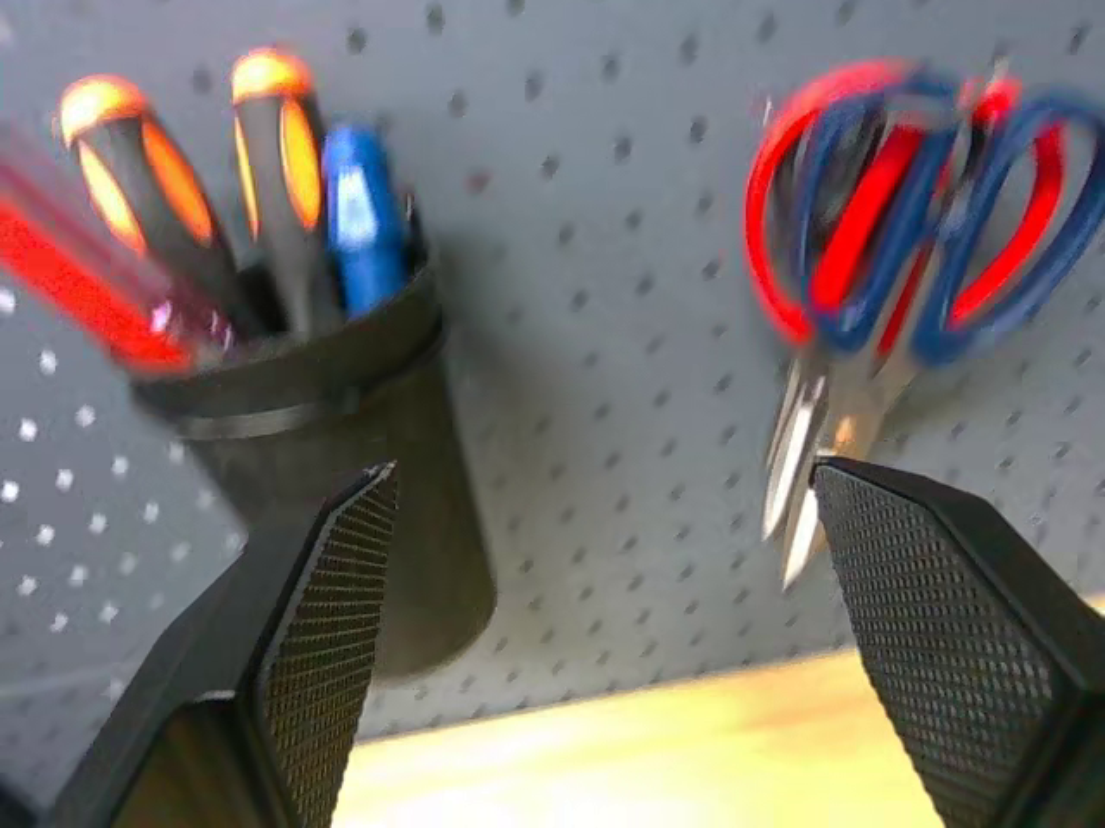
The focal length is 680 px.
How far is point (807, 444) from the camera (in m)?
0.26
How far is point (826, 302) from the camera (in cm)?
21.3
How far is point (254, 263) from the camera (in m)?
0.18
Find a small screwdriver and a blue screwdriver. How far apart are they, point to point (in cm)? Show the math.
Small screwdriver: pixel (278, 121), depth ≈ 17.0 cm
Blue screwdriver: pixel (366, 219), depth ≈ 17.5 cm
Difference in the image plane ≈ 3.1 cm
Depth difference = 17.5 − 17.0 = 0.5 cm
Distance = √(difference in the image plane² + depth difference²) = √(3.1² + 0.5²) = 3.1 cm
